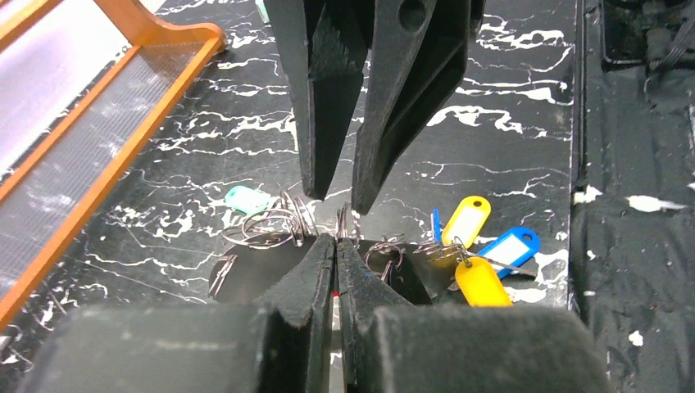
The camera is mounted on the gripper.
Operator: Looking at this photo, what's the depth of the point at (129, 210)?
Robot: I'd say 37.6 cm.
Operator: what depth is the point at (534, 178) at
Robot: 25.9 cm, roughly.
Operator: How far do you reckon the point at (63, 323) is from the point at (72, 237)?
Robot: My estimate is 40.2 cm.
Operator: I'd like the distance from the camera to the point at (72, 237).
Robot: Its depth is about 35.1 cm.
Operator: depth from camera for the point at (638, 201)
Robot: It's roughly 23.1 cm from the lens.
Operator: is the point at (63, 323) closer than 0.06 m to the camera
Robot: yes
